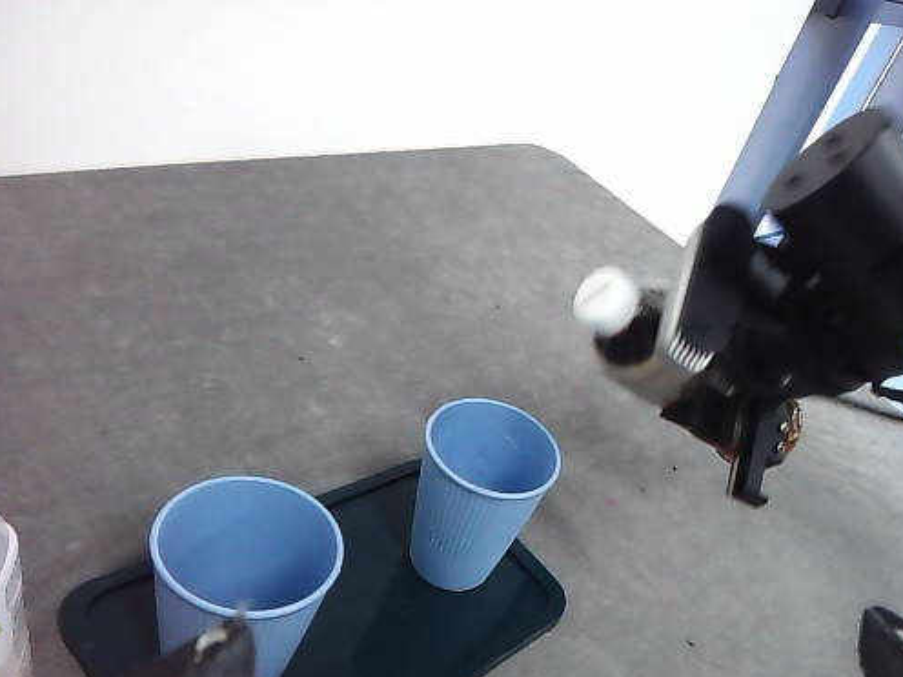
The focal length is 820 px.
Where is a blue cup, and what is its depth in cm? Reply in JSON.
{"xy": [252, 545], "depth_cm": 42.6}
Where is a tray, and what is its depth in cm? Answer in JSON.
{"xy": [394, 645], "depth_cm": 49.6}
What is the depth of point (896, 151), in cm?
34.7
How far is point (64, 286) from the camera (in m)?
0.619
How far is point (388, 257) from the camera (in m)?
0.813
